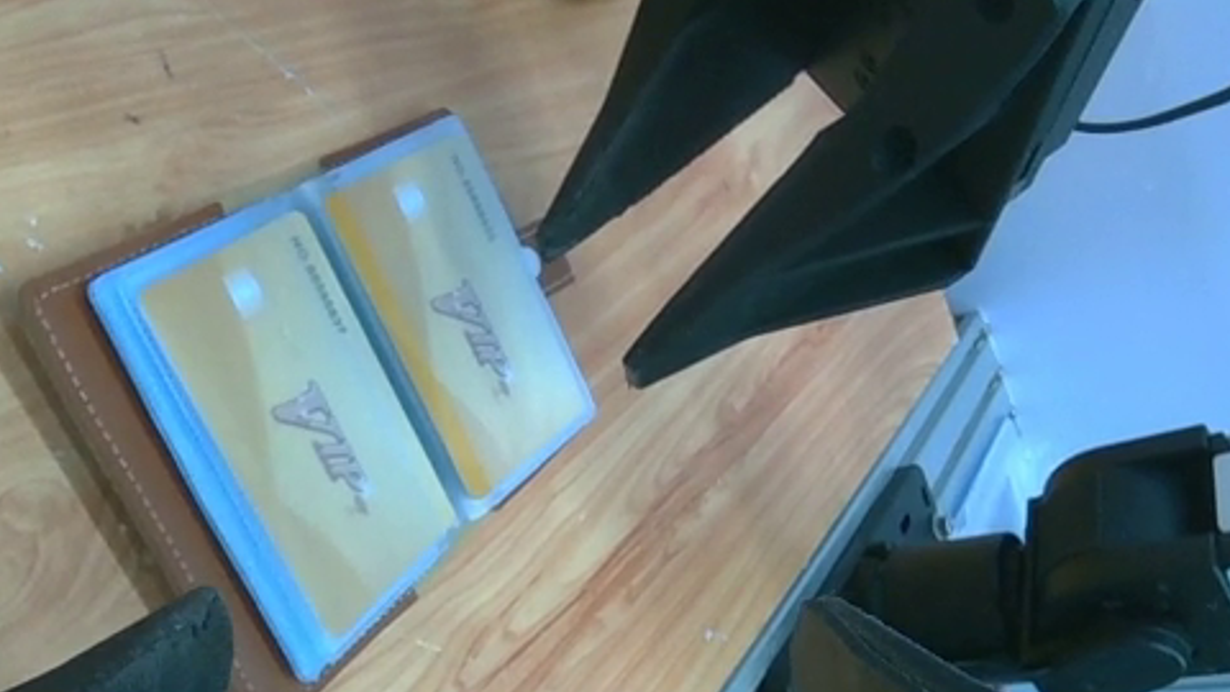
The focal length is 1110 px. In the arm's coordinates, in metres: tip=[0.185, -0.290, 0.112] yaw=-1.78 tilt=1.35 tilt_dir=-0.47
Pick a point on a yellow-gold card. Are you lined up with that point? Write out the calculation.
Yellow-gold card: pixel (442, 265)
Where the gripper would land, going straight down: (111, 688)
Offset right in the picture ≈ 0.063 m
Offset up in the picture ≈ 0.117 m
Picture right, in the arm's axes = (cos(yaw), sin(yaw)) = (cos(-1.78), sin(-1.78)) = (-0.208, -0.978)
Picture up, in the arm's axes = (-sin(yaw), cos(yaw)) = (0.978, -0.208)
Move = offset right × picture right + offset up × picture up = 0.063 × (-0.208, -0.978) + 0.117 × (0.978, -0.208) = (0.101, -0.086) m
Goal = tip + move = (0.185, -0.290) + (0.101, -0.086) = (0.286, -0.376) m
Distance to move = √(0.101² + (-0.086)²) = 0.133 m
Lined up (within 0.02 m)? 0.133 ≥ 0.02, so no
